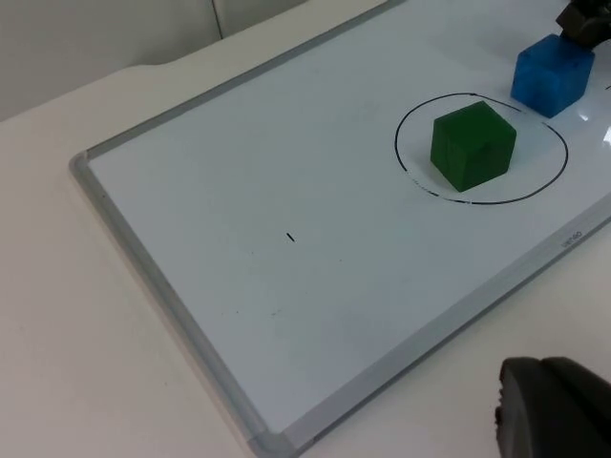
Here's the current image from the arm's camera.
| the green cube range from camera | 48.2 cm. |
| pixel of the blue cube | x=553, y=75 |
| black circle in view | 1. |
